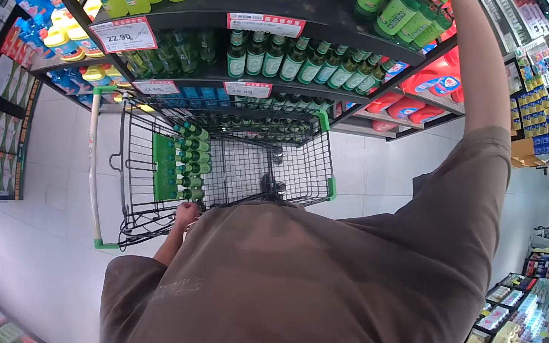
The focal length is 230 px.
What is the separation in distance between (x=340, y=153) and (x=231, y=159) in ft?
2.978

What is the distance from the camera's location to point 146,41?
14.57 inches

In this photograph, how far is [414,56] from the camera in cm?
41.3

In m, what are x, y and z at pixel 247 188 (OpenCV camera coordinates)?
(-0.134, 0.085, 1.152)

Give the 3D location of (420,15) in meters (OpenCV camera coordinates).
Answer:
(0.293, -0.299, 0.301)

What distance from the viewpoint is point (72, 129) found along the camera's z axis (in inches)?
46.63

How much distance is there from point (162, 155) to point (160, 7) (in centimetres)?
57.9

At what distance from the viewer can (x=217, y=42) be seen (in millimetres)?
562

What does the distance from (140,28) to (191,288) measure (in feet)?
1.539

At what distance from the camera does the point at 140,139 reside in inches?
27.25

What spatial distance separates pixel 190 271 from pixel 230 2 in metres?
0.478

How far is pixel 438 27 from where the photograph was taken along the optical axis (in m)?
0.314

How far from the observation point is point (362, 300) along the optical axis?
207 mm

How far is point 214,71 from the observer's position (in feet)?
2.070

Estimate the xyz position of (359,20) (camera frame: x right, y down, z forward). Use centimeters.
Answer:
(19.5, -33.1, 40.1)

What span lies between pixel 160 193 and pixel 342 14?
2.658 feet

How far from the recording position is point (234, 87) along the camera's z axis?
2.130 ft
